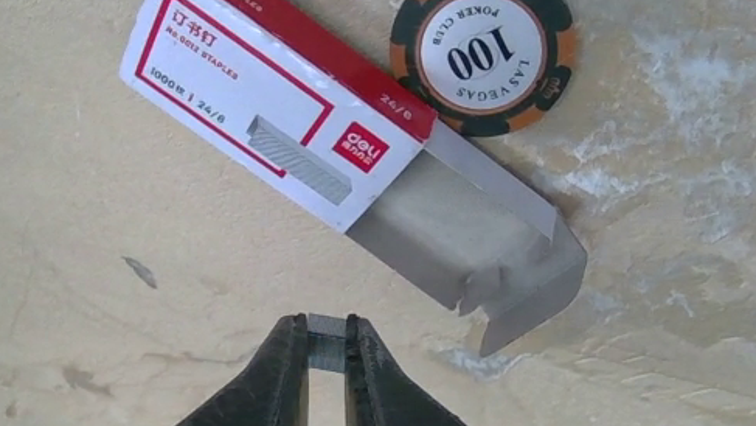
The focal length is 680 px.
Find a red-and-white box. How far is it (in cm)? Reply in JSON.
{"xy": [232, 61], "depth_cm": 14.8}
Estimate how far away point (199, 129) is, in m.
0.164
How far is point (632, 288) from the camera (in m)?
0.175
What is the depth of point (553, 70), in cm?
14.4
